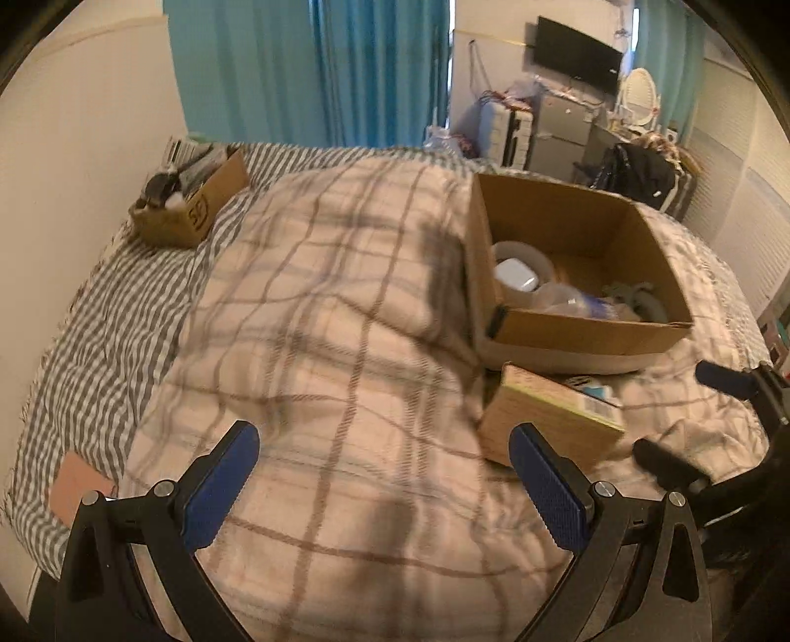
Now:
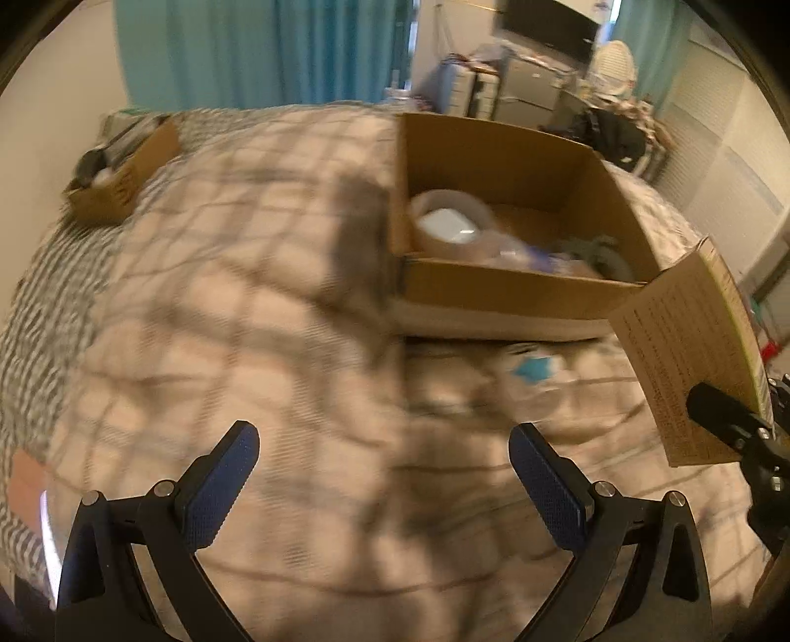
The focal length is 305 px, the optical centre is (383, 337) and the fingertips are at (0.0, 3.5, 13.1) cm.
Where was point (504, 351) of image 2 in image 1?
[566, 383]
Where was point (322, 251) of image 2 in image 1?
[420, 294]
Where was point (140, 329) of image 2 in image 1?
[266, 352]
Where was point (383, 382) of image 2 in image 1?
[475, 406]
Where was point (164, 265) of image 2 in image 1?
[271, 295]
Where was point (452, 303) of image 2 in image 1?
[531, 343]
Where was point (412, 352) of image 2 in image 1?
[494, 382]
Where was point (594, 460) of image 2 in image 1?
[636, 471]
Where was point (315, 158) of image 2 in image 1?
[399, 208]
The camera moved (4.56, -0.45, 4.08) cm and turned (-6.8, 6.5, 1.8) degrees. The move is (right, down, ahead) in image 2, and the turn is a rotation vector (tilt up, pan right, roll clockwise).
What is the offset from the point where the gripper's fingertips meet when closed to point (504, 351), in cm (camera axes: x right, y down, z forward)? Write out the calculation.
In image 1: (566, 383)
Lens distortion: too large to triangulate
Depth ≈ 21.9 cm
Right of the camera ≈ 9.2 cm
Down from the camera ≈ 1.1 cm
Offset = (right, down, depth) − fingertips = (9.2, 1.1, 21.9) − (0.0, 3.5, 13.1) = (9.2, -2.4, 8.8) cm
Would the fingertips close on that exact spot? no
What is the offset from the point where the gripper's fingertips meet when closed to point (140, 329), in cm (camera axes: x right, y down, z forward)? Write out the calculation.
In image 1: (266, 352)
Lens distortion: too large to triangulate
Depth ≈ 14.1 cm
Right of the camera ≈ -14.7 cm
Down from the camera ≈ -0.5 cm
Offset = (right, down, depth) − fingertips = (-14.7, -0.5, 14.1) − (0.0, 3.5, 13.1) = (-14.7, -4.0, 1.0) cm
Would the fingertips close on that exact spot? no
